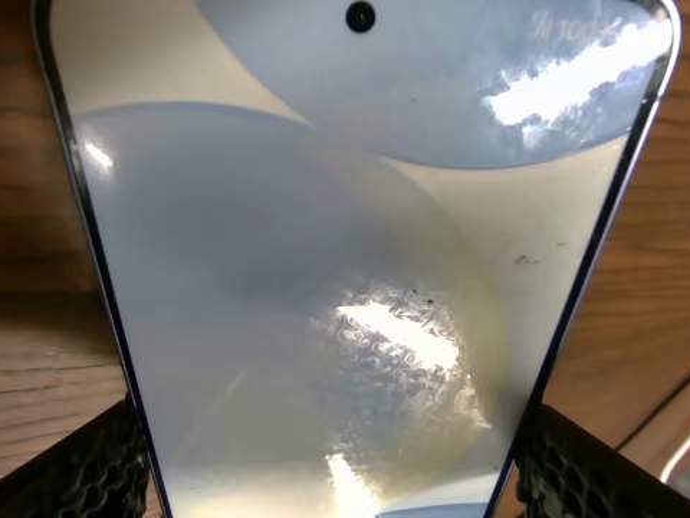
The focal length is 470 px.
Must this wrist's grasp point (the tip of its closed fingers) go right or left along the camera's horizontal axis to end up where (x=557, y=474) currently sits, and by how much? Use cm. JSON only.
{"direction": "right", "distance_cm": 3.8}

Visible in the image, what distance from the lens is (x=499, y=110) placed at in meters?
0.064

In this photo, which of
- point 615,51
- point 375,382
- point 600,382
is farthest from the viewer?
point 600,382

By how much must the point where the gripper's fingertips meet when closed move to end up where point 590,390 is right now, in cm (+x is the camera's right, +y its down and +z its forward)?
(14.1, 4.1, 16.9)

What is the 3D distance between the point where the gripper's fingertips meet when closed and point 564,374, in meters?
0.177

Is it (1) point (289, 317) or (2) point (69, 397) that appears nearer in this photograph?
(1) point (289, 317)

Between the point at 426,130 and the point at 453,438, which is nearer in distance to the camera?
the point at 426,130

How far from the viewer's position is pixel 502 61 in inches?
2.42

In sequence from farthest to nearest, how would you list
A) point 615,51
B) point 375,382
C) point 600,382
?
point 600,382 > point 375,382 > point 615,51

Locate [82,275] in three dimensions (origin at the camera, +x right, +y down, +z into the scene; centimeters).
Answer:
(-4.9, 0.3, 8.7)

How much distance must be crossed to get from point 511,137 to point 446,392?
1.80 inches

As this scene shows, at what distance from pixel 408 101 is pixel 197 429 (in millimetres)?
68

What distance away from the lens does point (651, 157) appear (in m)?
0.153

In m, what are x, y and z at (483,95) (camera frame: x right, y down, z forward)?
(0.019, -0.022, 0.063)

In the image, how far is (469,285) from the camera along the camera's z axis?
76 millimetres

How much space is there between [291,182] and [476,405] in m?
0.054

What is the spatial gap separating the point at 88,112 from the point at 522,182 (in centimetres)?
6.1

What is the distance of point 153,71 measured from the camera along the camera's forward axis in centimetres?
5.9

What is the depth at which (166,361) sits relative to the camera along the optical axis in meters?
0.079

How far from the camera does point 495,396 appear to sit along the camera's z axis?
87 millimetres

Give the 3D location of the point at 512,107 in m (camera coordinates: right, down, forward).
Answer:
(0.023, -0.021, 0.064)

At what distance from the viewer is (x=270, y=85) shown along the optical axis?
0.061 meters

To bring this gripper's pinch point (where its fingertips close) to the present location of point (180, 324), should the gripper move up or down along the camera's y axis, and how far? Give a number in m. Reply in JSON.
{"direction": "up", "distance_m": 0.023}

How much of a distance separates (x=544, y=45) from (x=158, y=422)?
0.286 feet

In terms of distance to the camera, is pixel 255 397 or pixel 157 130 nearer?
pixel 157 130

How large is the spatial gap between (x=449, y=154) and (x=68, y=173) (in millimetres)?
61

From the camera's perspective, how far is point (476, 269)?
0.075m
